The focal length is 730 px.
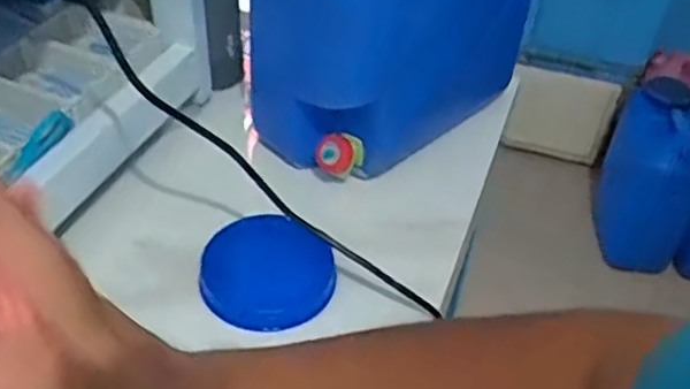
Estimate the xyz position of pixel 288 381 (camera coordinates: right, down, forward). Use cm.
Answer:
(-2.8, 9.1, 35.4)

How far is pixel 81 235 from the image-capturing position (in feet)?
2.511

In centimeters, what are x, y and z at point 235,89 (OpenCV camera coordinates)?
(-13.3, -12.7, 88.0)

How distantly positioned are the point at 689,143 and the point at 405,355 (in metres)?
1.547

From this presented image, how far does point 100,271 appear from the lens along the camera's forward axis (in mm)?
753

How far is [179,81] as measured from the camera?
77.6 centimetres

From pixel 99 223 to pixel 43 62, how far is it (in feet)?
0.580

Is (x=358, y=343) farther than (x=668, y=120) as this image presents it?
No

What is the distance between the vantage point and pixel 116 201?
76.9 cm

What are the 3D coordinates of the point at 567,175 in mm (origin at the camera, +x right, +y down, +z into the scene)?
(672, -57, 2185)

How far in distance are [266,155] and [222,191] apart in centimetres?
7.6

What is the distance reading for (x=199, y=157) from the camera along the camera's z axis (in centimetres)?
74.4

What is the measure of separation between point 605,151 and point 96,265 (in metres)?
1.673

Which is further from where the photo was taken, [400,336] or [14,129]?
[14,129]

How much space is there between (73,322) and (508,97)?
703mm

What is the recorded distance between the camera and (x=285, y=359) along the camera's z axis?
0.361m

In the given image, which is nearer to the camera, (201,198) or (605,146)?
(201,198)

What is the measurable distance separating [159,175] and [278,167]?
0.410 feet

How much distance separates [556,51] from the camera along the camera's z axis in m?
1.826

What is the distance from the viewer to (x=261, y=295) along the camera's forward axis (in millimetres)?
629

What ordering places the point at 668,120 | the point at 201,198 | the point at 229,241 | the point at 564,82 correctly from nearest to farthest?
the point at 229,241 < the point at 201,198 < the point at 668,120 < the point at 564,82

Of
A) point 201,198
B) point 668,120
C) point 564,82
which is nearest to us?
point 201,198

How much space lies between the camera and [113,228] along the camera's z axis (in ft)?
2.506
